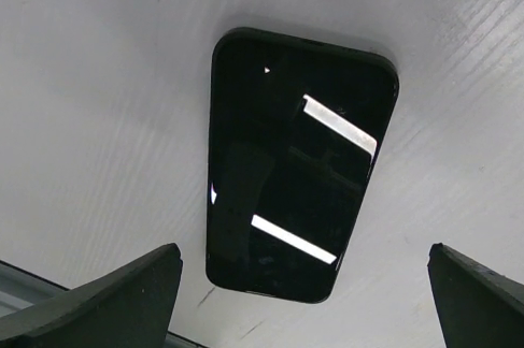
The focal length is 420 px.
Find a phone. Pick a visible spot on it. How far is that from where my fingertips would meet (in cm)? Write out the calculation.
Where the fingertips would meet: pixel (303, 252), depth ≈ 14.9 cm
Phone: pixel (301, 106), depth ≈ 16.4 cm
Forward = object depth - fingertip depth = 16.4 - 14.9 = 1.5 cm
Right of the fingertips ≈ -0.1 cm
Down from the fingertips ≈ -5.5 cm
Total distance = sqrt(forward^2 + right^2 + down^2) = sqrt(1.5^2 + (-0.1)^2 + (-5.5)^2) = 5.7 cm
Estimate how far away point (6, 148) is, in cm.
20.5
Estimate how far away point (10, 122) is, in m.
0.194
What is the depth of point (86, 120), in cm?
18.8
